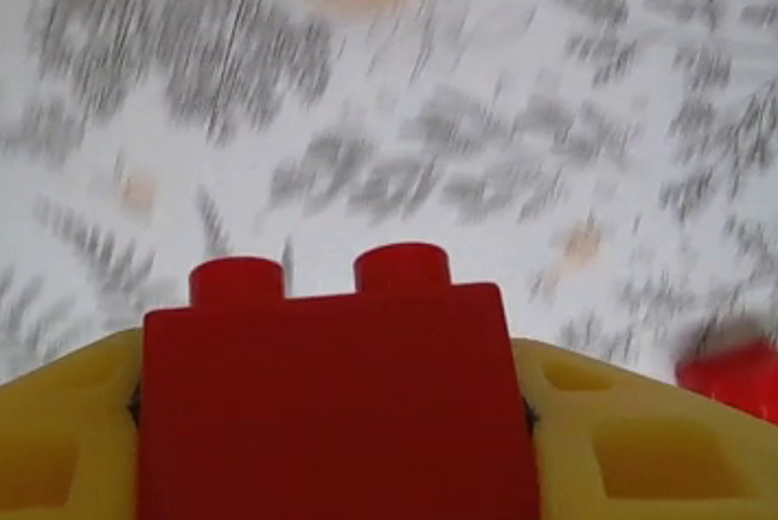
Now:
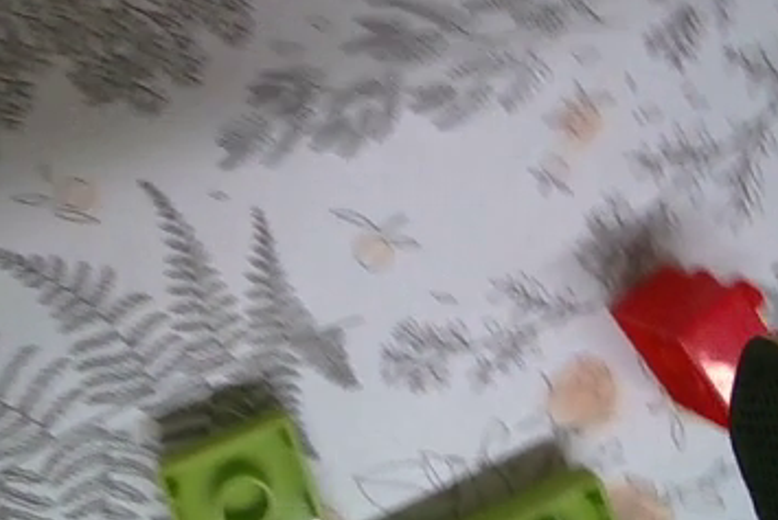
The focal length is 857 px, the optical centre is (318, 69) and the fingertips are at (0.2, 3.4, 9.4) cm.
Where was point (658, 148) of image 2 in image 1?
[642, 286]
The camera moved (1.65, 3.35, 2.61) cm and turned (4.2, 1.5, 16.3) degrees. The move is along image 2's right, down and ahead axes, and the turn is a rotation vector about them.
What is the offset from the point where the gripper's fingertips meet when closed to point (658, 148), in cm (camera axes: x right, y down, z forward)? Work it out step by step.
Match in image 1: (642, 286)
Lens distortion: small
With the camera's turn undone = (642, 286) rotated by (-4.2, -1.5, -16.3) degrees = (679, 252)
Parallax in y = 252 - 148 = 104 px
Pixels from centre = 252 - 69 = 183 px
Depth = (focal length · move down - pixels from centre · move ahead) / parallax = (857 · 3.35 - 183 · 2.61) / 104 = (2870.95 - 477.63) / 104 = 2393.32 / 104 = 23.0 cm
Right of the camera = (x - centre x) · depth / focal length = (658 - 318) · 23.0 / 857 = 9.1 cm
Down from the camera = (y - centre y) · depth / focal length = (148 - 69) · 23.0 / 857 = 2.1 cm
From the fingertips = (right, down, depth) - fingertips = (9.1, 2.1, 23.0) - (0.2, 3.4, 9.4) = (8.9, -1.3, 13.6) cm
Between the fingers? no
